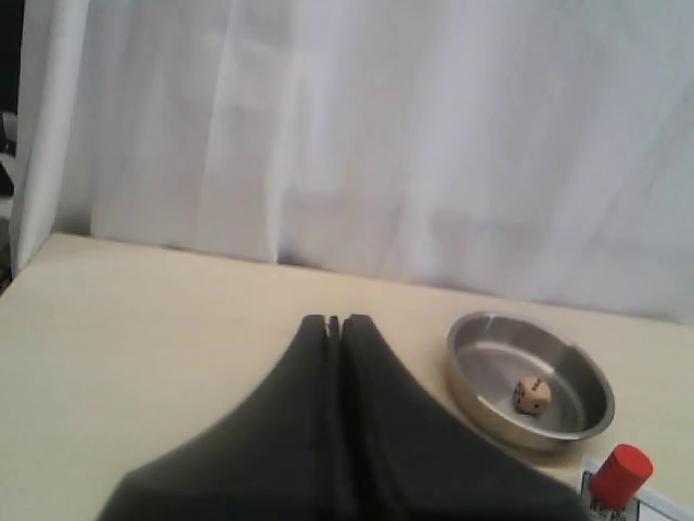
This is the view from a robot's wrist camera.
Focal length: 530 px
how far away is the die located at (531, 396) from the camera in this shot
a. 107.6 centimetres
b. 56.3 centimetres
b

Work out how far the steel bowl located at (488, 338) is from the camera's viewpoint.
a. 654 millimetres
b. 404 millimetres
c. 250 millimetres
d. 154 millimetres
a

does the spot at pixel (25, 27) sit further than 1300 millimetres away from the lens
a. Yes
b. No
b

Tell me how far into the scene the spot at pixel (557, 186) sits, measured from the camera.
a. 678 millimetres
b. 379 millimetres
a

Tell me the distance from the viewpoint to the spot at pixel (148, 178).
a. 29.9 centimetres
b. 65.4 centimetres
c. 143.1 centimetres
b

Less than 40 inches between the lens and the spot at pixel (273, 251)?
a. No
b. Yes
b

